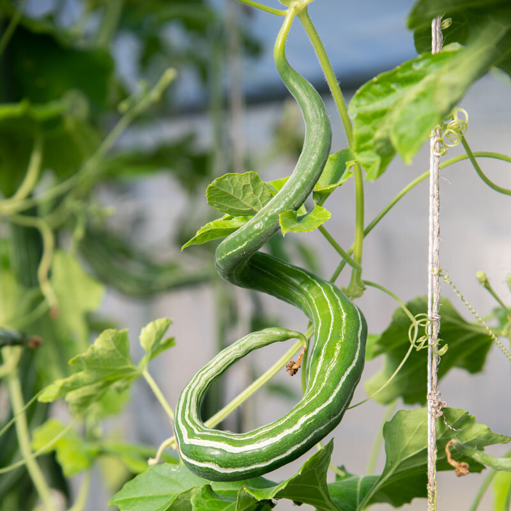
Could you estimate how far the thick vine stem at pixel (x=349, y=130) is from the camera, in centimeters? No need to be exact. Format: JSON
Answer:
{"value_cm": 62}
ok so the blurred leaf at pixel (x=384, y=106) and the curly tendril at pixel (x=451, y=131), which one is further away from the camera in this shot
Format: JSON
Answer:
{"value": "curly tendril"}
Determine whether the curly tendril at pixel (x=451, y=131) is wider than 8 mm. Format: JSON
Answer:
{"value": true}
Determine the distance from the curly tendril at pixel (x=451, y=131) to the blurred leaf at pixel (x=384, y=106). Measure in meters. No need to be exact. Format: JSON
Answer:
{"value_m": 0.11}
